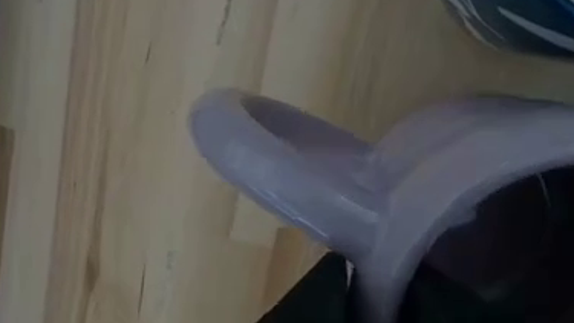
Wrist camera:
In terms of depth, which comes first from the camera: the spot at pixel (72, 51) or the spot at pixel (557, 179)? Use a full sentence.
Looking at the spot at pixel (72, 51) and the spot at pixel (557, 179), what sits nearer the lens is the spot at pixel (557, 179).
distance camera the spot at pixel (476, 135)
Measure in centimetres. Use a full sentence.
The spot at pixel (476, 135) lies at roughly 9.0 cm from the camera.
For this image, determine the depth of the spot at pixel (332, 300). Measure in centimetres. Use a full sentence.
The spot at pixel (332, 300) sits 7.9 cm from the camera.
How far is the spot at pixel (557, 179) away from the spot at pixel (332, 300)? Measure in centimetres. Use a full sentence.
The straight-line distance between the spot at pixel (557, 179) and the spot at pixel (332, 300) is 11.4 cm.
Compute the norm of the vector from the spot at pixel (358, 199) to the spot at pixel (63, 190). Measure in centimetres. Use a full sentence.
The vector from the spot at pixel (358, 199) to the spot at pixel (63, 190) has a length of 19.9 cm.
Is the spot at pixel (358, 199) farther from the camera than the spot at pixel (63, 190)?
no
